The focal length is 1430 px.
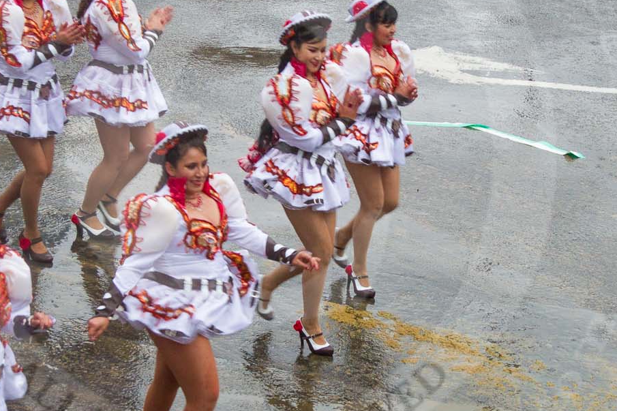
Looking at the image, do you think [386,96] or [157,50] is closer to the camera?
[386,96]

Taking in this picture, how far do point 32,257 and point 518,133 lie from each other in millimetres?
4185

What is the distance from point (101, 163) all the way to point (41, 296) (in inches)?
41.6

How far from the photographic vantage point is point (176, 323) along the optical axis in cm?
628

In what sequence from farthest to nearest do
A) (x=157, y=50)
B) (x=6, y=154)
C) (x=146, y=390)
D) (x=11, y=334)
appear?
(x=157, y=50)
(x=6, y=154)
(x=146, y=390)
(x=11, y=334)

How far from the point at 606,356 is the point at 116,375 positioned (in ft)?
9.11

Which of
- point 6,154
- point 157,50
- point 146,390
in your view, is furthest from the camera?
point 157,50

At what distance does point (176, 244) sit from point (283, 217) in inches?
129

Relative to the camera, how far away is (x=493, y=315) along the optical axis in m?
8.60

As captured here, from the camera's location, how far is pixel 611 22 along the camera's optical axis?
13748 mm

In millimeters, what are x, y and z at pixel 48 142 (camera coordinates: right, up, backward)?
(-1600, 384, -8683)

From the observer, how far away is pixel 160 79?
11685 millimetres

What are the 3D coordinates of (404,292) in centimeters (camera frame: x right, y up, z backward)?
(59, -53, -885)

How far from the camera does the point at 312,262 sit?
6662 mm

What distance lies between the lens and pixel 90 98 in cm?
876

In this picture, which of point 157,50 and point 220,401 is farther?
point 157,50

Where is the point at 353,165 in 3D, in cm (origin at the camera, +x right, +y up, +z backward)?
(26, 24, -845)

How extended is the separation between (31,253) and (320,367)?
208 cm

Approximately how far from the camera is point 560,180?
10.5 m

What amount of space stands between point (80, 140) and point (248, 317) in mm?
4423

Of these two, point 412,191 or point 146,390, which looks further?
point 412,191

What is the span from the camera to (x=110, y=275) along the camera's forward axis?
344 inches

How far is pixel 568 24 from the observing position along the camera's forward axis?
1363cm
